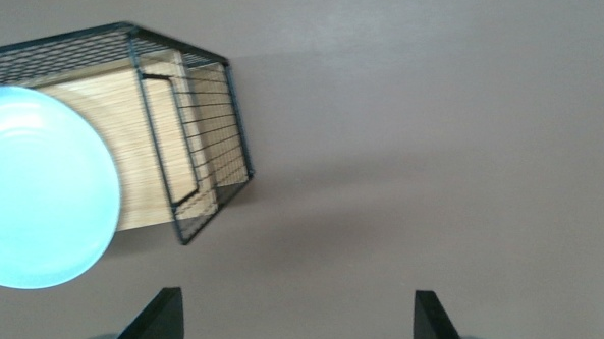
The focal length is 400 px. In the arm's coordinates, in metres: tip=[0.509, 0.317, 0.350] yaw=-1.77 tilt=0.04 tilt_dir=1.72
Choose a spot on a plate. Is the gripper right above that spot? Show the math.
Plate: at (46, 191)
Where the gripper would land: (327, 166)
Offset right in the picture ≈ -0.260 m
Offset up in the picture ≈ 0.005 m, ignoring height (the point only appears below the landing spot because of the viewpoint)
Picture right, in the arm's axes = (cos(yaw), sin(yaw)) = (cos(-1.77), sin(-1.77)) = (-0.198, -0.980)
Picture up, in the arm's axes = (-sin(yaw), cos(yaw)) = (0.980, -0.198)
Move = offset right · picture right + offset up · picture up = -0.260 · (-0.198, -0.980) + 0.005 · (0.980, -0.198) = (0.056, 0.254) m
New position = tip + move = (0.509, 0.317) + (0.056, 0.254) = (0.565, 0.571) m
Distance to move = √(0.056² + 0.254²) = 0.260 m
Lined up (within 0.02 m)? 0.260 ≥ 0.02, so no
